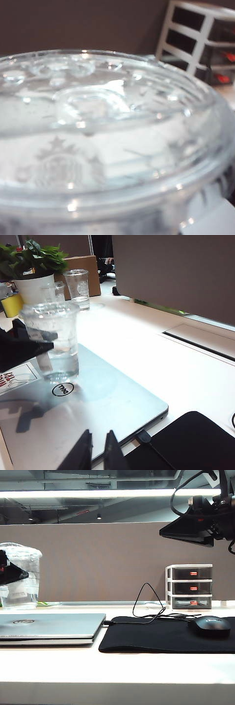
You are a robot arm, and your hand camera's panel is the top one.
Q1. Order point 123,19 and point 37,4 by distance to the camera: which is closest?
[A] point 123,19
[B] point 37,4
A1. [B]

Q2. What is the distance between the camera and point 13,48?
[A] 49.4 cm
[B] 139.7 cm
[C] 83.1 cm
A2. [A]

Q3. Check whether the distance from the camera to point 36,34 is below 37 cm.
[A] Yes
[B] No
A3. [B]

